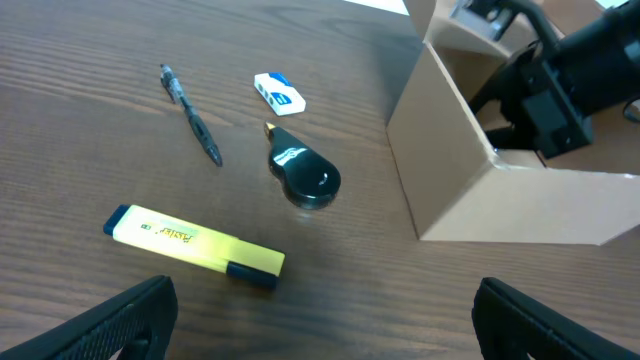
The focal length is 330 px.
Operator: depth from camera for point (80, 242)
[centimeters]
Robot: approx. 20.6 cm
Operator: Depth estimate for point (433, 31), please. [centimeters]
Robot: approx. 26.9 cm
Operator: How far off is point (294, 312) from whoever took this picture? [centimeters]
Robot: approx. 20.9 cm
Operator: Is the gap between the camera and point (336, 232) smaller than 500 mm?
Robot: yep
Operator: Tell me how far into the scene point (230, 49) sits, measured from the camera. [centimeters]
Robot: approx. 37.6 cm
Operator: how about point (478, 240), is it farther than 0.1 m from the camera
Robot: yep
